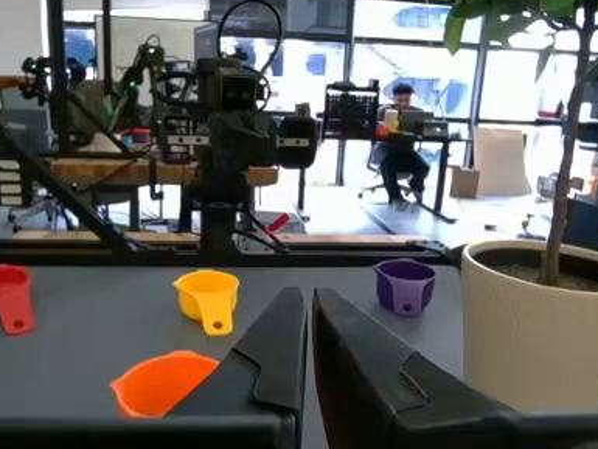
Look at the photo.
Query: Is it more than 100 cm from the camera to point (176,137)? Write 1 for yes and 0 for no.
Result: 0
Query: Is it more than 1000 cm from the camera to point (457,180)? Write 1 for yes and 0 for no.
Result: 0
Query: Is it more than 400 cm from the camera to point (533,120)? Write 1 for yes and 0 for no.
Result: 1
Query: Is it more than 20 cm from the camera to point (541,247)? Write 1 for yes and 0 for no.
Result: 1
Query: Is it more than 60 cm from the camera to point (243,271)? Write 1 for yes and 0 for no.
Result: 1
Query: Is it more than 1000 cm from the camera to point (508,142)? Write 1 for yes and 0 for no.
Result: 0
